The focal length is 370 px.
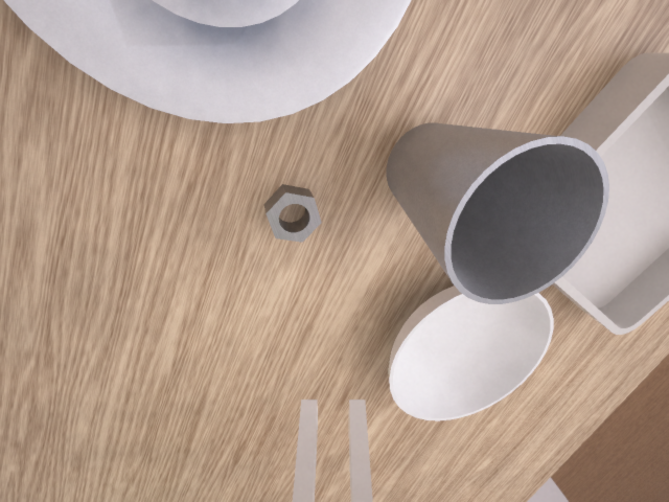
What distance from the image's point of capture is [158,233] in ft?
0.788

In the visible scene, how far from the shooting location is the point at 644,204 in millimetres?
331

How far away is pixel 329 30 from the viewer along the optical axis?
0.199m

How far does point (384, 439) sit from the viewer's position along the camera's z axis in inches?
16.13

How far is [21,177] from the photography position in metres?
0.206

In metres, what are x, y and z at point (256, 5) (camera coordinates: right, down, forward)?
(-0.040, -0.127, 0.192)

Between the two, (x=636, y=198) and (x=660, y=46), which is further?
(x=636, y=198)

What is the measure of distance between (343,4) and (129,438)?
0.363 metres

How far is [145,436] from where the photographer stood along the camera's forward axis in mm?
321

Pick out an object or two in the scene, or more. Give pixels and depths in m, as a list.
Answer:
- tray (636, 198): 0.325 m
- cup (507, 211): 0.230 m
- bowl (466, 354): 0.365 m
- nut (298, 226): 0.251 m

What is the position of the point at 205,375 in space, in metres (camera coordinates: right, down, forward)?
(-0.106, 0.103, 0.305)

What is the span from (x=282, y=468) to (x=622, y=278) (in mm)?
397

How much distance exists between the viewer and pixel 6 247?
222mm

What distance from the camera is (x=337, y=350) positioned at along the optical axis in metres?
0.328

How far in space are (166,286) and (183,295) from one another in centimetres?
1.3

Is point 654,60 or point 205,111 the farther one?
point 654,60

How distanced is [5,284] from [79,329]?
2.02 inches
